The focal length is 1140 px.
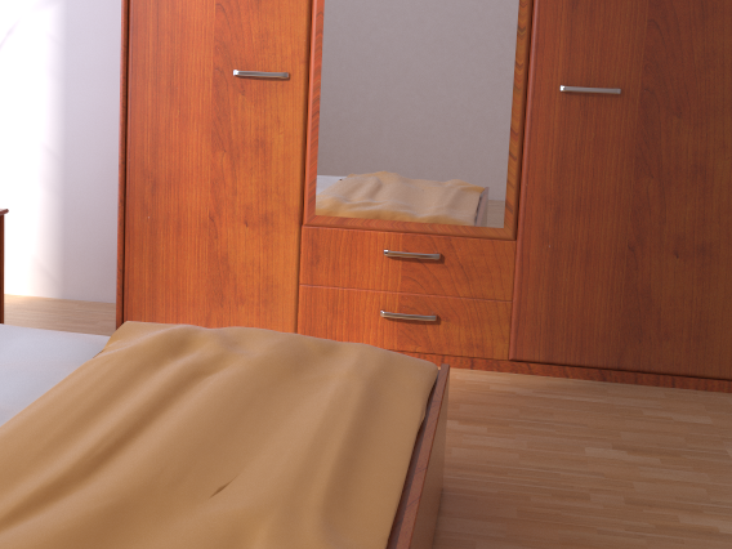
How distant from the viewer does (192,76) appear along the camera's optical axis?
363 cm

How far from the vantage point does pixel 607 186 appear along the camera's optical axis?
352 cm

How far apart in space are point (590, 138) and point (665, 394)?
810 millimetres

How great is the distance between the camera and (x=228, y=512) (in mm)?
1690

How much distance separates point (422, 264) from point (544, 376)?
520 millimetres

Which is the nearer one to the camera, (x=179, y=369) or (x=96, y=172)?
(x=179, y=369)

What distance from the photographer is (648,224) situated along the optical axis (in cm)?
353

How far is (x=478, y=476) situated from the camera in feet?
9.17

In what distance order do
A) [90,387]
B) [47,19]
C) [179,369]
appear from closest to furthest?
[90,387], [179,369], [47,19]

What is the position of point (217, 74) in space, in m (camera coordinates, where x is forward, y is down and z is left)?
(3.61, -0.64, 0.48)

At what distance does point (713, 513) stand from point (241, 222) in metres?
1.73

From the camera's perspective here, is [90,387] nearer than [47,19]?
Yes

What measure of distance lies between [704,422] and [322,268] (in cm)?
124

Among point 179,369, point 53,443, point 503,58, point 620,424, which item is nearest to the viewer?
point 53,443

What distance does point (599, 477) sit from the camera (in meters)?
2.84

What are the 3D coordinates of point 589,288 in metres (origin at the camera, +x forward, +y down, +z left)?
(3.59, 0.04, -0.69)

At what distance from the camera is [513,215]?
3.58 meters

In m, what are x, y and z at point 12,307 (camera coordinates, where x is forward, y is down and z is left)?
(4.15, 0.12, 1.30)

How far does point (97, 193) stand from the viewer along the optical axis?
4.23 meters

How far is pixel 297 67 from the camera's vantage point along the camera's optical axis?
3.58m

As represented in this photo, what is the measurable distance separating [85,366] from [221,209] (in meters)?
1.43

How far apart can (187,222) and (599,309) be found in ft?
4.41

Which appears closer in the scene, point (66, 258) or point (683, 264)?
point (683, 264)
